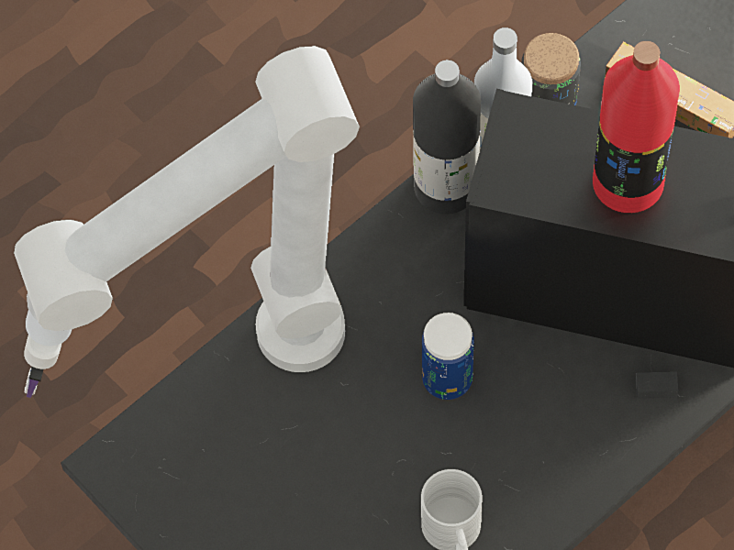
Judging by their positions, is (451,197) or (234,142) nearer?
(234,142)

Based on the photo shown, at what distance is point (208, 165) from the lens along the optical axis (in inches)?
116.63

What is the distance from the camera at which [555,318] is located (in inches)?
136.05

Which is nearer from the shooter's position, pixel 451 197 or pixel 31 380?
pixel 31 380

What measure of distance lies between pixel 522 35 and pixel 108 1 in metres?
0.713

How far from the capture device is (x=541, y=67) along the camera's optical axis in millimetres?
3495

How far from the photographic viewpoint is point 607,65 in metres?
3.612

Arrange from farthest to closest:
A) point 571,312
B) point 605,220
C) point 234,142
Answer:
point 571,312, point 605,220, point 234,142

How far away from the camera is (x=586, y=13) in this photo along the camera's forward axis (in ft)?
14.665

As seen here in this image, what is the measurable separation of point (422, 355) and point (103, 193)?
3.661ft

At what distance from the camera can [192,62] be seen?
4.445m

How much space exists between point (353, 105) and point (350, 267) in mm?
913

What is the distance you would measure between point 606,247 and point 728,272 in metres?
0.153

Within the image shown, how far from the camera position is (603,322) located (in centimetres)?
342.9

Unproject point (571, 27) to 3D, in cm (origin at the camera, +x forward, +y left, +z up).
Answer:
(445.9, -34.8, 42.3)

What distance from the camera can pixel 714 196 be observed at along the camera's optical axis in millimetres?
3224

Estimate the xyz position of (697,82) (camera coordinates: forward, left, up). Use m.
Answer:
(3.598, -0.455, 0.265)
